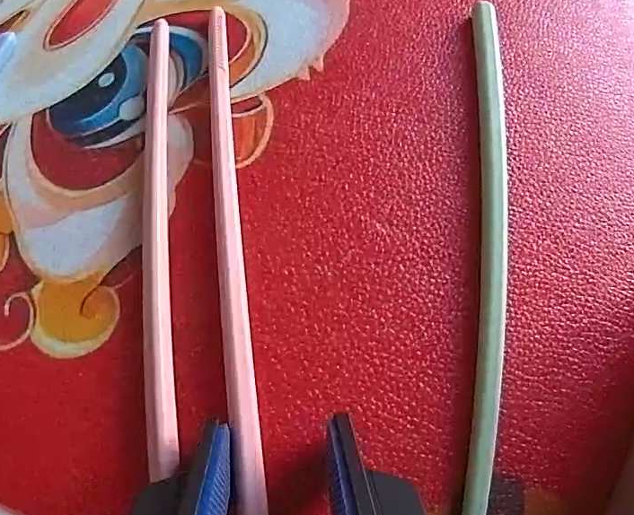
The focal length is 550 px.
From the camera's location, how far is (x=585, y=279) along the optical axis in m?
0.142

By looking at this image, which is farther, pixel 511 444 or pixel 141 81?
pixel 141 81

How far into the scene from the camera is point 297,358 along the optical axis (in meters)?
0.131

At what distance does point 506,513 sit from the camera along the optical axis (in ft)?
0.394

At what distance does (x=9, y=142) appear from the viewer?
150 millimetres

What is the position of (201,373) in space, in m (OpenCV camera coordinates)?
(-0.028, 0.028, 0.129)

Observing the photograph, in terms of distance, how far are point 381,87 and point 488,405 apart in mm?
95

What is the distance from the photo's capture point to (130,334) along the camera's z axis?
13.1 centimetres

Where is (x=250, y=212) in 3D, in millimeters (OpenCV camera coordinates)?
(-17, -12, 144)

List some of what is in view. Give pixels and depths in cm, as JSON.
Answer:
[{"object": "red mat", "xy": [597, 70], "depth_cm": 17.0}]

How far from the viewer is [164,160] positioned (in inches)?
5.77

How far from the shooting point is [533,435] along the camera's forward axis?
0.417ft

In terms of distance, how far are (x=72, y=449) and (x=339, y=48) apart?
5.44 inches

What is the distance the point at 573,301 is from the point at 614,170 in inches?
1.92

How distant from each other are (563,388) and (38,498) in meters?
0.137

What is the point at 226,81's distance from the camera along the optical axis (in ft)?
0.518

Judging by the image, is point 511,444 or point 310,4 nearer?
point 511,444

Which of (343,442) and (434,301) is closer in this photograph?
(343,442)
